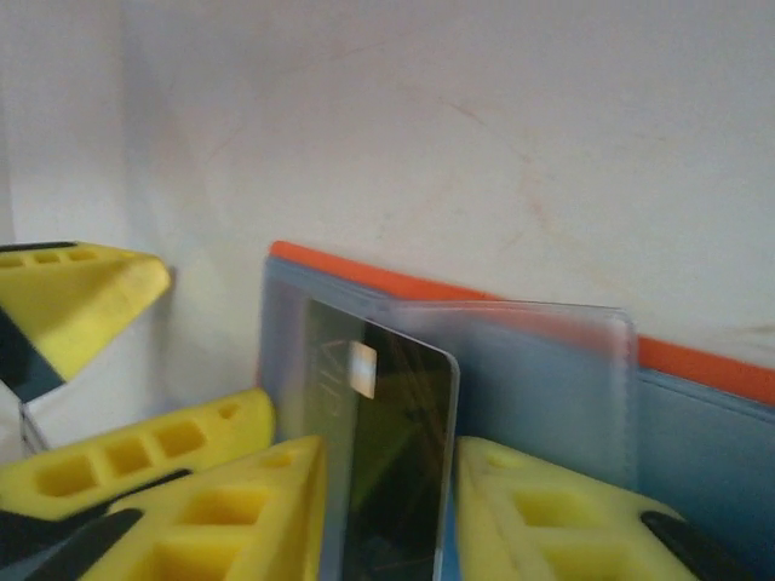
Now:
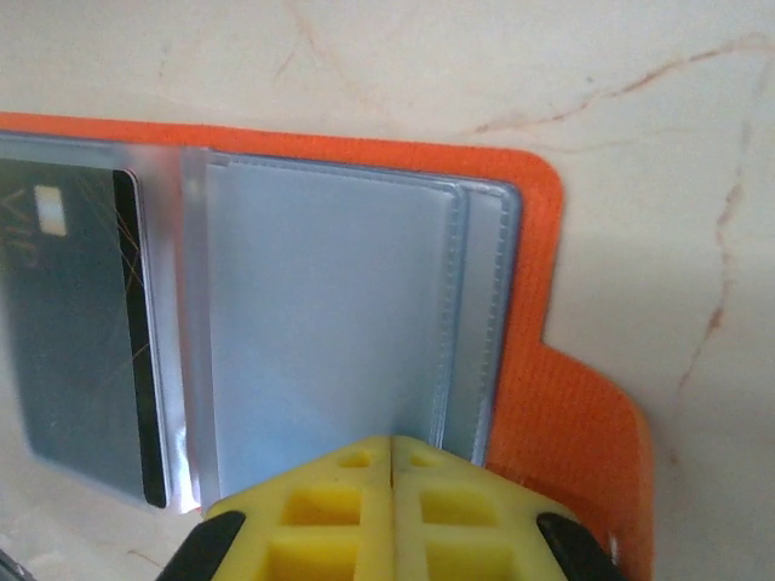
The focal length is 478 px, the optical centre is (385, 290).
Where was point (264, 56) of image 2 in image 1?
[491, 230]
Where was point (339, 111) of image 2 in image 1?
[571, 291]
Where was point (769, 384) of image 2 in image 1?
out of view
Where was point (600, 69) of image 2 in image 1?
out of view
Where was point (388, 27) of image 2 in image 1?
[634, 217]
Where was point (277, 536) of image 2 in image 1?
on the gripper
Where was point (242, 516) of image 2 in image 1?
on the gripper
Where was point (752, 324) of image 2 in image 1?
out of view
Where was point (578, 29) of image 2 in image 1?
out of view
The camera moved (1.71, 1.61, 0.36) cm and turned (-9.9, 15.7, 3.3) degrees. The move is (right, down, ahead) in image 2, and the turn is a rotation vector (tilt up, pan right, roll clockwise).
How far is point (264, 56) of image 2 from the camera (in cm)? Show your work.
Same point in image 1: (491, 230)
Lens distortion: small
Without the rotation = (491, 230) rotated by (9.9, -15.7, -3.3) degrees = (353, 143)
Parallax in x = 353 - 264 = 89 px
Pixels from centre = 353 - 385 = -32 px
Depth = (focal length * move right - pixels from centre * move ahead) / parallax = (478 * 1.71 - (-32) * 0.36) / 89 = (817.38 - (-11.52)) / 89 = 828.9 / 89 = 9.3 cm
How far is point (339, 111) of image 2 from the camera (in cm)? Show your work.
Same point in image 1: (571, 291)
Lens distortion: small
Without the rotation = (571, 291) rotated by (9.9, -15.7, -3.3) degrees = (430, 203)
Parallax in y = 203 - 111 = 92 px
Pixels from centre = 203 - 290 = -87 px
Depth = (focal length * move down - pixels from centre * move ahead) / parallax = (478 * 1.61 - (-87) * 0.36) / 92 = (769.58 - (-31.32)) / 92 = 800.9 / 92 = 8.7 cm
